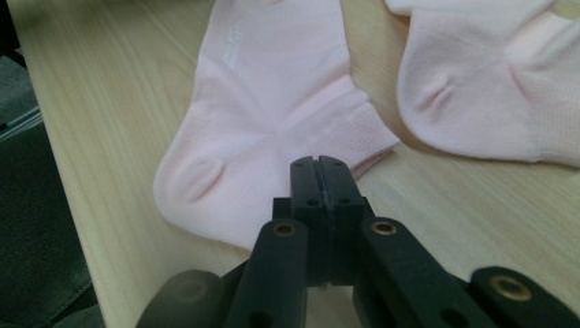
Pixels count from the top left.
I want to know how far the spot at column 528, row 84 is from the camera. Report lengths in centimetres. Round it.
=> 13
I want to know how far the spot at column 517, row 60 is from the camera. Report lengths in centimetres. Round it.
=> 14
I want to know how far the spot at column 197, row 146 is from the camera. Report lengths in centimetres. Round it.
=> 14
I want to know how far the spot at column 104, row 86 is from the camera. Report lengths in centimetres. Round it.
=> 17
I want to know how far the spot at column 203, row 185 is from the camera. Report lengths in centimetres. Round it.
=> 13
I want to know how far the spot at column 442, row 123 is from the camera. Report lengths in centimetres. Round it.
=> 13
